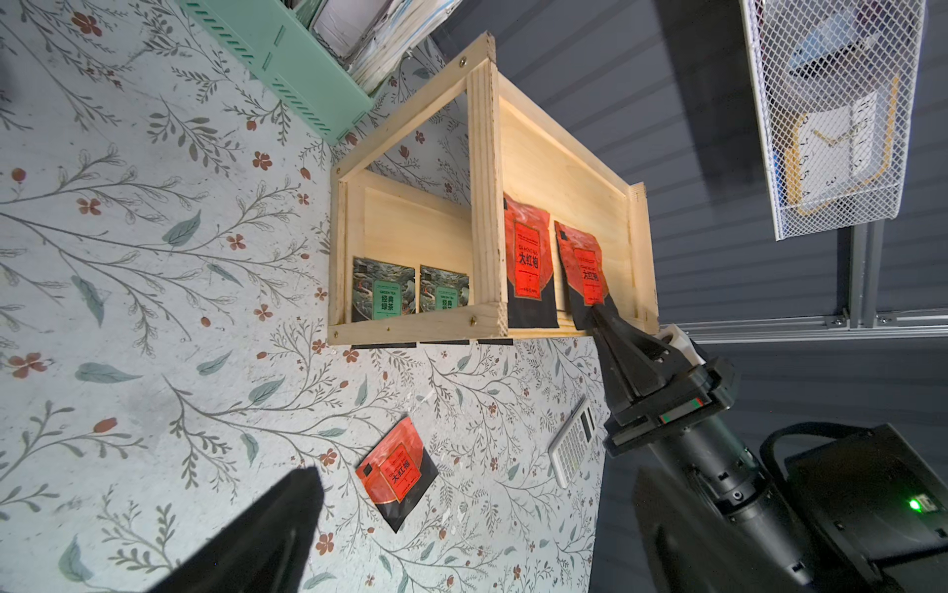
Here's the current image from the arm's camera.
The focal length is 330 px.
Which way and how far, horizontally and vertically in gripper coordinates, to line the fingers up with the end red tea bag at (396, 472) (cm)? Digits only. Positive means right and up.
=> -8.7, -25.0
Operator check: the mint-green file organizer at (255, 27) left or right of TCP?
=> left
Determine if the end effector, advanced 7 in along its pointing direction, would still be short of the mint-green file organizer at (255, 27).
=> yes
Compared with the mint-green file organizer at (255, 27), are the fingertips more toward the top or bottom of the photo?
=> bottom
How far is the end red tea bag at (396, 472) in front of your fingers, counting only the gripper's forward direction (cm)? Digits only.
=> 19.0
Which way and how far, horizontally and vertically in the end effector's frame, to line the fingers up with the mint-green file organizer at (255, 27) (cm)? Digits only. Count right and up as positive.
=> -18.5, 15.1
